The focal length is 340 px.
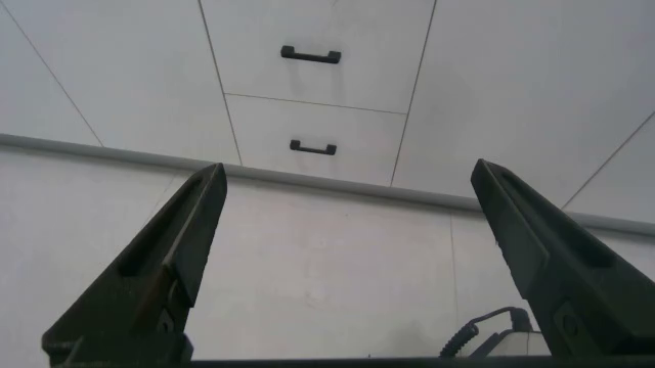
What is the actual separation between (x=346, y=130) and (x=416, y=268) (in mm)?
363

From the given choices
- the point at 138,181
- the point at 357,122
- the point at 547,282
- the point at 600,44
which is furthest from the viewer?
the point at 138,181

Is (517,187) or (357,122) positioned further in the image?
(357,122)

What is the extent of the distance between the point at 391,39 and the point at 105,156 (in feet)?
2.833

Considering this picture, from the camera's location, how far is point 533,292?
0.292ft

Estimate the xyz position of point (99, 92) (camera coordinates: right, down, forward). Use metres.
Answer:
(-0.497, -0.209, 0.739)

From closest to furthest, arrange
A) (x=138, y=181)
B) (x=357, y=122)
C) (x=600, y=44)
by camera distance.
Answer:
1. (x=600, y=44)
2. (x=357, y=122)
3. (x=138, y=181)

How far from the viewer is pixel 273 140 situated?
762 millimetres

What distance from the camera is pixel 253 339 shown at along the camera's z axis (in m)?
0.685

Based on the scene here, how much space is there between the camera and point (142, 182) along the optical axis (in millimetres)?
918

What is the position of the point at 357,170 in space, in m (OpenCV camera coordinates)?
(0.079, -0.039, 0.789)

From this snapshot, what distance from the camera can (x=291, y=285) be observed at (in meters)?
0.756

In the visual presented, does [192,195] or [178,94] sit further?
[178,94]

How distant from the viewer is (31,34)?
2.137 ft

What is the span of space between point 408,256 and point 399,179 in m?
0.187

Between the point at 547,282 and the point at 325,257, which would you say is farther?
the point at 325,257

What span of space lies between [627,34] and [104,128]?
41.15 inches

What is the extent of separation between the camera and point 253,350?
0.675m

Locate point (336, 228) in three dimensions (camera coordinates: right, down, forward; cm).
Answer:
(3.0, 10.5, 84.7)

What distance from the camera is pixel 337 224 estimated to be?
33.68 inches

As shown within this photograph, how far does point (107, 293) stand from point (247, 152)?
75.5 centimetres

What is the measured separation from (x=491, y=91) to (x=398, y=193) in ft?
1.203

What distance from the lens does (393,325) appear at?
2.311 ft
